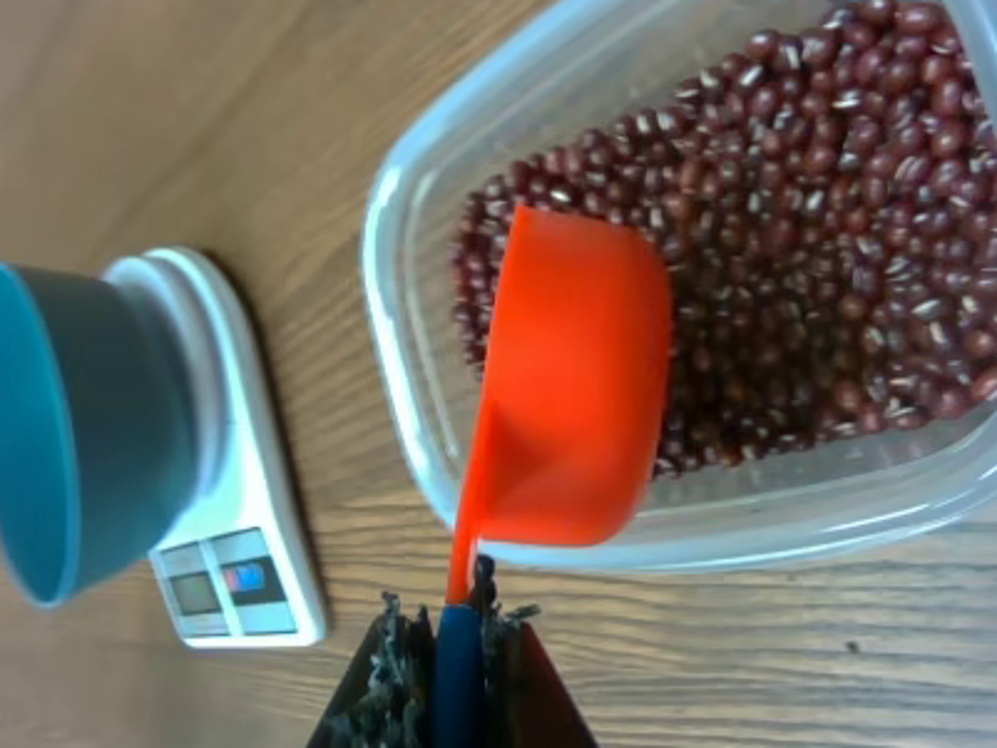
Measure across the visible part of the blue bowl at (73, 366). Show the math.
True span ~ 13.8 cm
Edge pixels: (56, 273), (108, 574)
Span in the image = sqrt((108 - 56)**2 + (574 - 273)**2) = 305 px
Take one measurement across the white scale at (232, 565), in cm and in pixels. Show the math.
True span ~ 21.2 cm
Edge pixels: (153, 252), (253, 647)
Span in the image = sqrt((253 - 153)**2 + (647 - 252)**2) = 407 px
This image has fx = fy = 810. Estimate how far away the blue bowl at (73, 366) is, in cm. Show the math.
Distance from the camera = focal length * true span / span in the image = 810 * 13.8 / 305 = 36.6 cm
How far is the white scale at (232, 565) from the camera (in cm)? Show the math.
Distance from the camera = focal length * true span / span in the image = 810 * 21.2 / 407 = 42.2 cm
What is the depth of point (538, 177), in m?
0.215
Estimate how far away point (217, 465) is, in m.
0.406
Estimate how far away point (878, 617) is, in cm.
20.7
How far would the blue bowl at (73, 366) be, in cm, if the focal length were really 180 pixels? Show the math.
Distance from the camera = focal length * true span / span in the image = 180 * 13.8 / 305 = 8.1 cm
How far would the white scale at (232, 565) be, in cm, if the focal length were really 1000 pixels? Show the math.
Distance from the camera = focal length * true span / span in the image = 1000 * 21.2 / 407 = 52.1 cm
